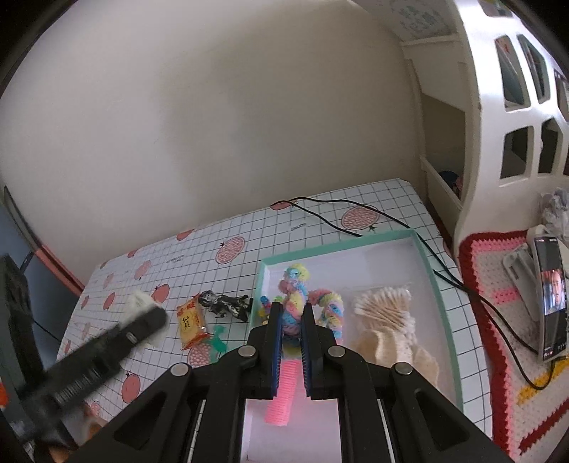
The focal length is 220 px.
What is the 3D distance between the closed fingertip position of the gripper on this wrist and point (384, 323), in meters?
0.133

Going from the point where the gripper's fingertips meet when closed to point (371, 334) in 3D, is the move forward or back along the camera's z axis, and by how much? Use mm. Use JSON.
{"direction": "forward", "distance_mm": 53}

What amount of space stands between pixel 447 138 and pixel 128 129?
0.814 meters

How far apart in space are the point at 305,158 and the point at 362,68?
255mm

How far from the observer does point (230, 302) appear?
31.0cm

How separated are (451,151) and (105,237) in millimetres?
1280

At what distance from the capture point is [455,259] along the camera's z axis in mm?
248

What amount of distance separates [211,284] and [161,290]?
0.154m

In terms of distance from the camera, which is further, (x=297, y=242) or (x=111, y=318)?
(x=111, y=318)

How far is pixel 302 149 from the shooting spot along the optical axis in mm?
469

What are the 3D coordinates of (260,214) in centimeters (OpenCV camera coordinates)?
(-6.2, -8.2, 48.1)

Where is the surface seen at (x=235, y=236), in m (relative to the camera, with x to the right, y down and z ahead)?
(-0.113, -0.033, 0.463)

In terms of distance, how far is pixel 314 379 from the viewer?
0.067 metres

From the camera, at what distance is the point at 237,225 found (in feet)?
1.603

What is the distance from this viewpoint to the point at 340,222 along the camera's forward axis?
1.245ft

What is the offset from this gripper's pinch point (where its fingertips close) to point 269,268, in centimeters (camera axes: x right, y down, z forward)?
(-3.1, -1.0, 21.3)

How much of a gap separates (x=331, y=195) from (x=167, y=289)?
40.9 centimetres

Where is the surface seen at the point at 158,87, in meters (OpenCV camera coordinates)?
(-0.311, -0.392, 0.341)

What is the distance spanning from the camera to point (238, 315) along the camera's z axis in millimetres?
294

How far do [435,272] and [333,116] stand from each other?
0.370 meters

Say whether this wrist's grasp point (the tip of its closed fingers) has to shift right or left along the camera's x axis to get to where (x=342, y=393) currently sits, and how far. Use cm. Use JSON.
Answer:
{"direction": "right", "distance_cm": 1.7}

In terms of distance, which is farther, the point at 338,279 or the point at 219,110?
the point at 219,110

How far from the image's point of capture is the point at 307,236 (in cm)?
38.5

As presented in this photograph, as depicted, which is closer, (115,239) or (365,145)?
(365,145)

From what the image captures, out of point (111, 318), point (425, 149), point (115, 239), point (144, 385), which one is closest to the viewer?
point (144, 385)

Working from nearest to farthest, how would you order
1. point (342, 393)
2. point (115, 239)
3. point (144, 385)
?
point (342, 393)
point (144, 385)
point (115, 239)

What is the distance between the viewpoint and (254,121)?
0.425 metres
